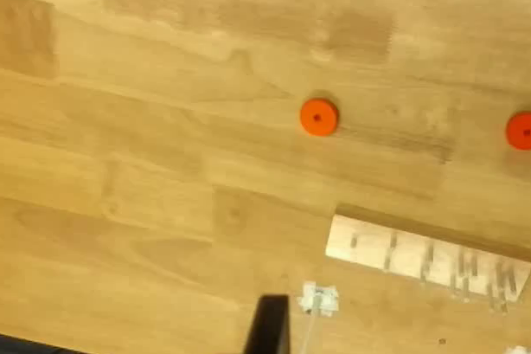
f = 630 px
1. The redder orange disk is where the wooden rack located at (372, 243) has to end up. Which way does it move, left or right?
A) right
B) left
A
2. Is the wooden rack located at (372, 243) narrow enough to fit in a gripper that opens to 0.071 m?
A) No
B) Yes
B
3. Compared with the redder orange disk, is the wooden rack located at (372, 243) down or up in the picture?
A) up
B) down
B
